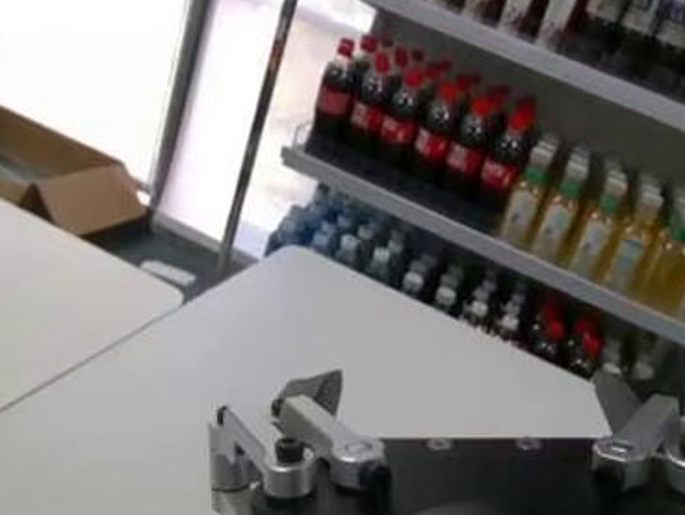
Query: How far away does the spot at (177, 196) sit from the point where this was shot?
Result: approx. 224 cm
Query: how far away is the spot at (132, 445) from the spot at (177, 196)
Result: approx. 191 cm
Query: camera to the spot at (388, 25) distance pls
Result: approx. 146 cm
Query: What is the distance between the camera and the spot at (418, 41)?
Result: approx. 143 cm
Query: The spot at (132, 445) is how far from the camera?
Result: approx. 41 cm
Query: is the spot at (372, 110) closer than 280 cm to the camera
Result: yes
